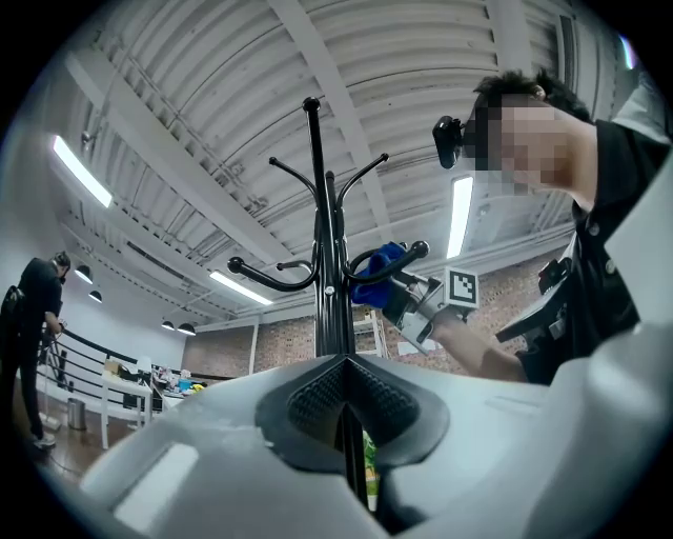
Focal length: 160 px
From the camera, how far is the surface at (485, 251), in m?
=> 2.06
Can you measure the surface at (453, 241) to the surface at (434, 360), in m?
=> 1.76
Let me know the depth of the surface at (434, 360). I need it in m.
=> 2.06
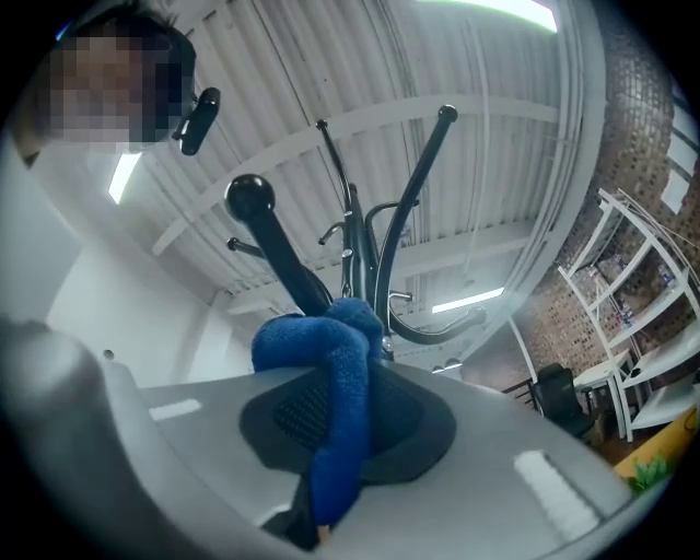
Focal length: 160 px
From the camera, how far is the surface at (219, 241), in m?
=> 1.89
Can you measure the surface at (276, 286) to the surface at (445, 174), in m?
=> 2.78
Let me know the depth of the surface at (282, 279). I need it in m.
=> 0.08
